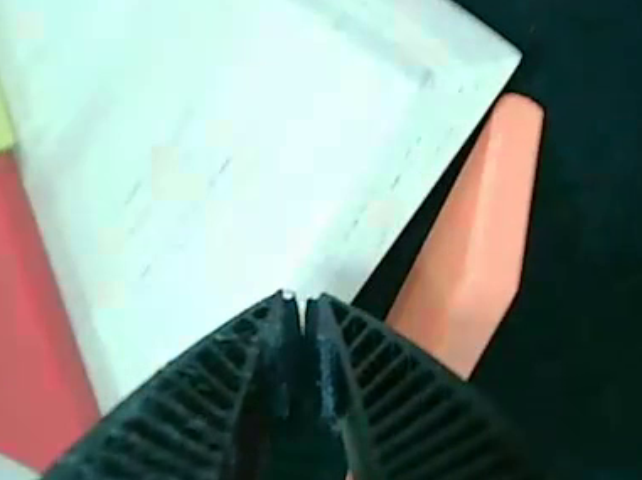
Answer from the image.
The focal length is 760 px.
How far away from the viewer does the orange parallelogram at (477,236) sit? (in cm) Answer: 12.6 centimeters
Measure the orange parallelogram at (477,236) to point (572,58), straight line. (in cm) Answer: 3.7 centimeters
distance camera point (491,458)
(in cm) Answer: 9.2 centimeters
